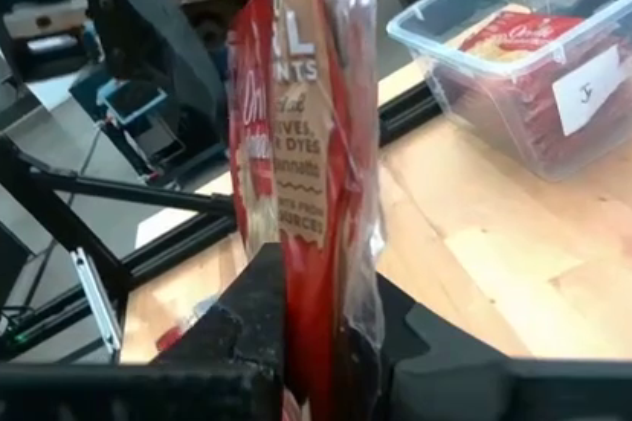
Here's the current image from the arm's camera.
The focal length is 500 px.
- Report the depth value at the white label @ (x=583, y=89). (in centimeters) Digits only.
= 42.2
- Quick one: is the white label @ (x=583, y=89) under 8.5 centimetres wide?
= yes
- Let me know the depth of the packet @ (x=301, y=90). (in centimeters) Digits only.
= 7.7
